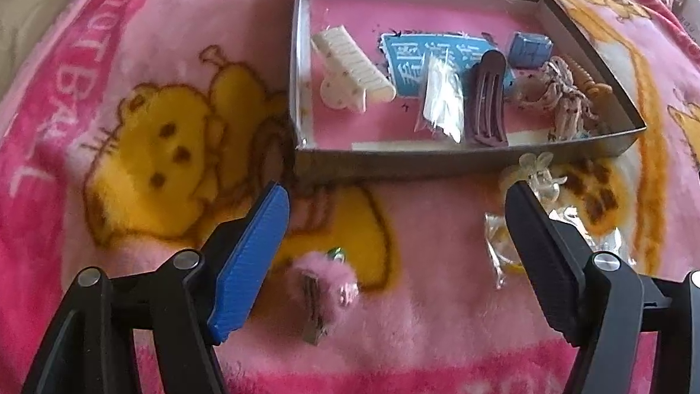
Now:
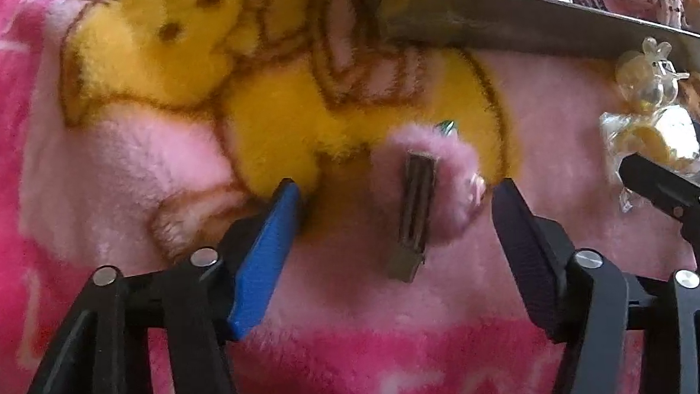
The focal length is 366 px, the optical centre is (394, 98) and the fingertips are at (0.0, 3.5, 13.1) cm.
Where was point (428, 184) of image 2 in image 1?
[315, 291]
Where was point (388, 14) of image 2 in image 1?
[300, 172]
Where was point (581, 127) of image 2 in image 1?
[458, 235]
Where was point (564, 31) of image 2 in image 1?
[442, 166]
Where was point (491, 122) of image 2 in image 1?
[379, 240]
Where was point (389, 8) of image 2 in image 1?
[300, 169]
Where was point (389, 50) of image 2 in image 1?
[306, 192]
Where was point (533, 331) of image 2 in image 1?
[410, 381]
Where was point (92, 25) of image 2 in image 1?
[104, 175]
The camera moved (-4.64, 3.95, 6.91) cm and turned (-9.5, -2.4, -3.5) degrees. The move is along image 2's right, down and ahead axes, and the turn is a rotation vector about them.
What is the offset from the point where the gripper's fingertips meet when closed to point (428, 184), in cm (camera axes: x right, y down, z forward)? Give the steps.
In image 1: (315, 291)
Lens distortion: too large to triangulate
Depth by eye ~ 10.2 cm
Right of the camera = (x - centre x) * depth / focal length = (428 - 394) * 10.2 / 366 = 0.9 cm
Down from the camera = (y - centre y) * depth / focal length = (184 - 98) * 10.2 / 366 = 2.4 cm
From the fingertips = (right, down, depth) - fingertips = (0.9, 2.4, 10.2) - (0.0, 3.5, 13.1) = (0.9, -1.1, -2.9) cm
Is that point where the fingertips would close? maybe
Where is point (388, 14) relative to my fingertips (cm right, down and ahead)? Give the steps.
In image 1: (300, 172)
Lens distortion: small
Corrected for the turn = (300, 172) rotated by (9.5, 2.4, 3.5) degrees = (315, 105)
Disparity in y = 105 - 14 = 91 px
Pixels from centre = 105 - 98 = 7 px
Depth = (focal length * move down - pixels from centre * move ahead) / disparity = (366 * 3.95 - 7 * 6.91) / 91 = (1445.7 - 48.37) / 91 = 1397.33 / 91 = 15.4 cm
Right of the camera = (x - centre x) * depth / focal length = (388 - 394) * 15.4 / 366 = -0.3 cm
Down from the camera = (y - centre y) * depth / focal length = (14 - 98) * 15.4 / 366 = -3.5 cm
From the fingertips = (right, down, depth) - fingertips = (-0.3, -3.5, 15.4) - (0.0, 3.5, 13.1) = (-0.3, -7.0, 2.3) cm
Is that point where the fingertips would close? no
